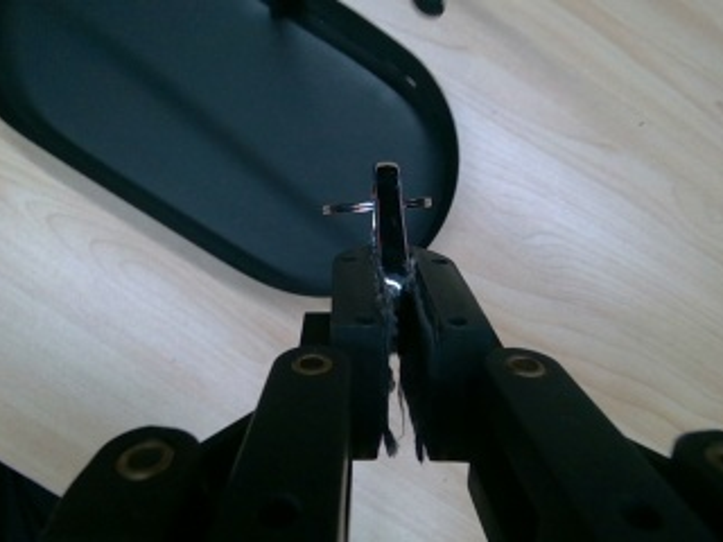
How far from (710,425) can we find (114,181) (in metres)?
0.402

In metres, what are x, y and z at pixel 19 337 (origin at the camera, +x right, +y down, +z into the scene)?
(-0.204, 0.040, 0.286)

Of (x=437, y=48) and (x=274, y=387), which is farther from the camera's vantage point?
(x=437, y=48)

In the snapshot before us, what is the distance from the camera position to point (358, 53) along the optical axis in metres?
0.294

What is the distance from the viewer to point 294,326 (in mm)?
297

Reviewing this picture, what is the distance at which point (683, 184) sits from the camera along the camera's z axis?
1.033 feet

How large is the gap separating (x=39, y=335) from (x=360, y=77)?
24.7cm

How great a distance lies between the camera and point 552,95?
30.8 centimetres

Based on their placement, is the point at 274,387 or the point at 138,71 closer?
the point at 274,387

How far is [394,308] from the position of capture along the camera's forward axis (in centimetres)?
9.6

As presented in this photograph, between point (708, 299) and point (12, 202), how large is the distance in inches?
17.10

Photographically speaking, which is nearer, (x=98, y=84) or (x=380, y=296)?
(x=380, y=296)

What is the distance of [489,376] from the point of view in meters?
0.072

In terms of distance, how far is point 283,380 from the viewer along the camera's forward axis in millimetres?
69

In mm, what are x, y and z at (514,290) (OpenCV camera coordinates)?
(94, 12, 307)

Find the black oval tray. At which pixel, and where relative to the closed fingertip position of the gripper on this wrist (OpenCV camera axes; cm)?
(100,170), offset (-16.1, -6.6, 17.5)

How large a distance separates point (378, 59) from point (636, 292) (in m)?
0.216

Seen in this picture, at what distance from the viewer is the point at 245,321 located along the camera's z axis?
11.62 inches

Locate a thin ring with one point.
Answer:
[351,208]
